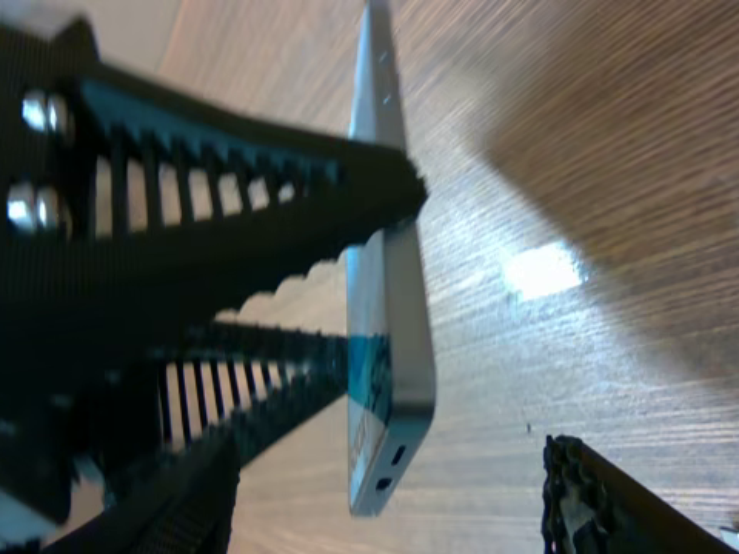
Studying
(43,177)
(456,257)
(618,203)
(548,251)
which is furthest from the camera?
(456,257)

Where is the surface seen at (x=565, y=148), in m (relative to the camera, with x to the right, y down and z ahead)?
(0.073, -0.048, 0.181)

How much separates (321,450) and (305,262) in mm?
289

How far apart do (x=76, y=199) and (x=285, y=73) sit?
0.297 m

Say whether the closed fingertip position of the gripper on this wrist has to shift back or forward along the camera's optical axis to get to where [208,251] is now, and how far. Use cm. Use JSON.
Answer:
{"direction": "back", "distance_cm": 2.3}

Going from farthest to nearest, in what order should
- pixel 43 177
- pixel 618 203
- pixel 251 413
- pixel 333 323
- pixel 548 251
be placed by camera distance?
pixel 333 323, pixel 548 251, pixel 618 203, pixel 251 413, pixel 43 177

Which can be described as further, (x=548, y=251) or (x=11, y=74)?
(x=548, y=251)

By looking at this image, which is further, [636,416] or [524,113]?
[524,113]

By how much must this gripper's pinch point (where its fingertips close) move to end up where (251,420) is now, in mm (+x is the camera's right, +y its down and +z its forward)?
(-37, 5, 46)

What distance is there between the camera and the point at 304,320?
0.353 meters

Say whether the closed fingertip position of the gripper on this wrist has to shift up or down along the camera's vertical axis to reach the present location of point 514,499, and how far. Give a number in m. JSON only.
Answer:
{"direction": "down", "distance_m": 0.062}

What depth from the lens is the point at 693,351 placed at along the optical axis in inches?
5.94

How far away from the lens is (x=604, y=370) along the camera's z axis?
17.6 centimetres

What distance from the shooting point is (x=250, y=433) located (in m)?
0.139

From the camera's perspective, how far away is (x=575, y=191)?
0.180m

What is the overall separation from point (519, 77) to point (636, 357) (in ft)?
0.379

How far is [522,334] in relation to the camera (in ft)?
0.667

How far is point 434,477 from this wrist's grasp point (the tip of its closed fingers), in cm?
17.5

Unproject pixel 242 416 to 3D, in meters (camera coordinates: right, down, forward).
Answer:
(-0.035, 0.039, 0.141)

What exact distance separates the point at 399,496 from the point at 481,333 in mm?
118

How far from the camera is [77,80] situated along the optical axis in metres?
0.083

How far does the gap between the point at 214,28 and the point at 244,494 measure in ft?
1.376

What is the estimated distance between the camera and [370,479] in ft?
0.329

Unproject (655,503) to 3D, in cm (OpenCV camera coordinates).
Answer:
(3.8, 3.0, 6.4)

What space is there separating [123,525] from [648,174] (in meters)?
0.168

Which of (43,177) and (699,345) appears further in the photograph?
(699,345)

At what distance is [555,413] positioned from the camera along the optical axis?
194 millimetres
